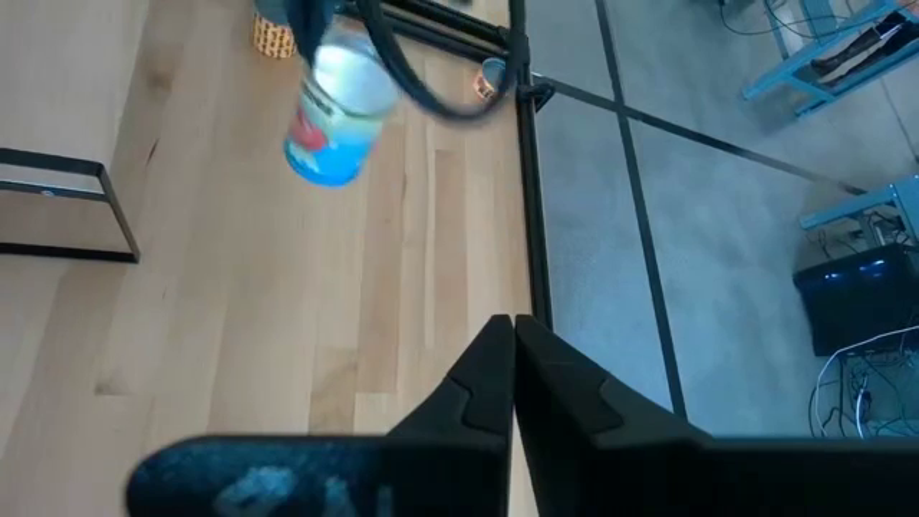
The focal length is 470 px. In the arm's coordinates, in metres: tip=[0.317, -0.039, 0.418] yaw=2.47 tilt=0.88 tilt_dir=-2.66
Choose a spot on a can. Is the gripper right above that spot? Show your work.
Can: at (349, 94)
Going straight down, the gripper lands at: (283, 431)
Offset right in the image ≈ -0.018 m, after correcting for the viewing angle (in raw pixels, the point is right of the landing spot)
Offset up in the image ≈ 0.201 m
Image right, in the arm's axes = (cos(yaw), sin(yaw)) = (cos(2.47), sin(2.47)) = (-0.783, 0.622)
Image up, in the arm's axes = (-sin(yaw), cos(yaw)) = (-0.622, -0.783)
Move = offset right * image right + offset up * image up = -0.018 * (-0.783, 0.622) + 0.201 * (-0.622, -0.783) = (-0.111, -0.169) m
Target = tip + move = (0.317, -0.039) + (-0.111, -0.169) = (0.206, -0.208) m
Length of the move = sqrt((-0.111)^2 + (-0.169)^2) = 0.202 m
Lined up (within 0.02 m)? 0.202 >= 0.02, so no
